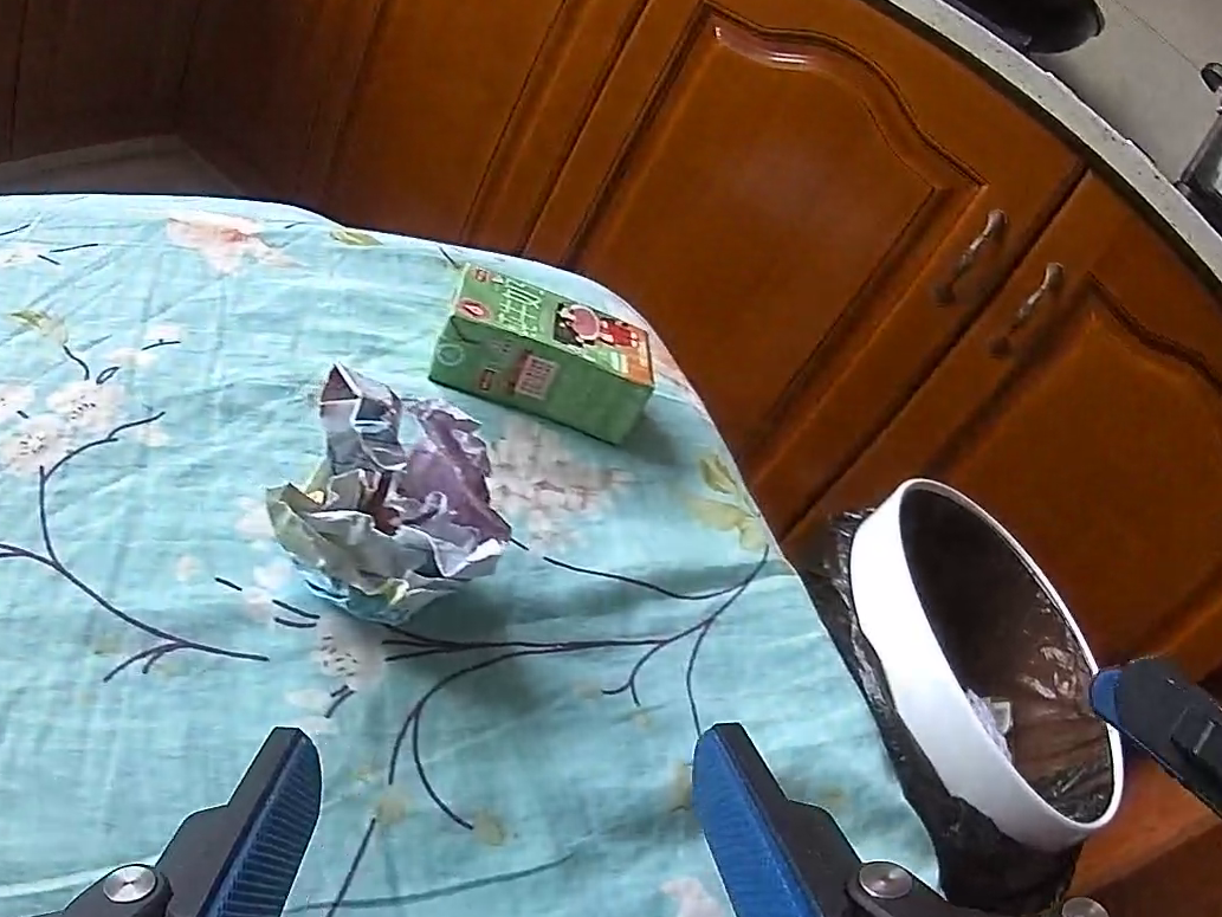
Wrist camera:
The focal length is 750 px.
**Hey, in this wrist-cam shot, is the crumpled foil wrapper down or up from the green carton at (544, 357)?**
down

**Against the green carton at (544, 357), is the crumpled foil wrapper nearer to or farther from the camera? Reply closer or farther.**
closer

